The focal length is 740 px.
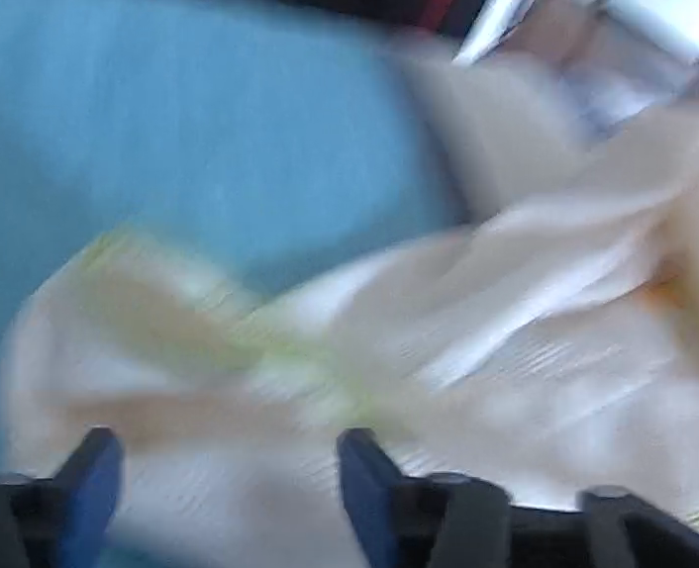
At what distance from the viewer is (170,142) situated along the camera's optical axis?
35.6 centimetres

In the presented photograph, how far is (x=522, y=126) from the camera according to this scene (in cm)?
50.9

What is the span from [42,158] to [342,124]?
0.175 metres

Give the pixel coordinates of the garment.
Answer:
(459,375)

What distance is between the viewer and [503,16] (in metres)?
1.324

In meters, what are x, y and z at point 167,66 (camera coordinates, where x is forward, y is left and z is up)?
(0.397, 0.100, 0.124)

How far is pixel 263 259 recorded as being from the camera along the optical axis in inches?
12.85

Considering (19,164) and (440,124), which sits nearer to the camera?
(19,164)

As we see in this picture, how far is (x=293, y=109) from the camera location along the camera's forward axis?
1.352 feet

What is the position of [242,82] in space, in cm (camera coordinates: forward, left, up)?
(41.2, 6.0, 11.6)

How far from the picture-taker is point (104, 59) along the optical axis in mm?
381

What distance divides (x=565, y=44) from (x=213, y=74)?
195.5 centimetres

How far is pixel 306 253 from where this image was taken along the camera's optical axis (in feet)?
1.113

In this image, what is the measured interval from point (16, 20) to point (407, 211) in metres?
0.248

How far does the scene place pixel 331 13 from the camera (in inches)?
48.62

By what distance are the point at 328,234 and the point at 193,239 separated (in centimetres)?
6.8

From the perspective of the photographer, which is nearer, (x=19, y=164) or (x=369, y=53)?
(x=19, y=164)
